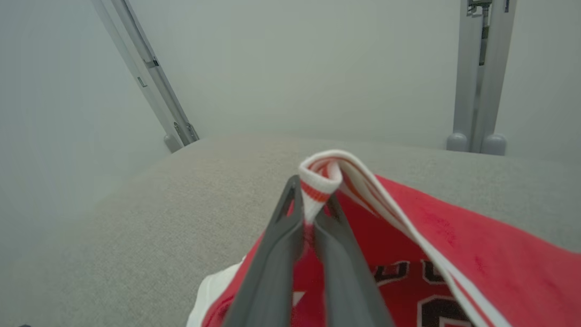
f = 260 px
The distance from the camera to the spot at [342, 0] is 52.6 centimeters.
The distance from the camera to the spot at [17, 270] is 33.7 centimeters.
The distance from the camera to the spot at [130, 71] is 88.3 centimeters.
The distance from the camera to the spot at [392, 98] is 59.0 centimeters.
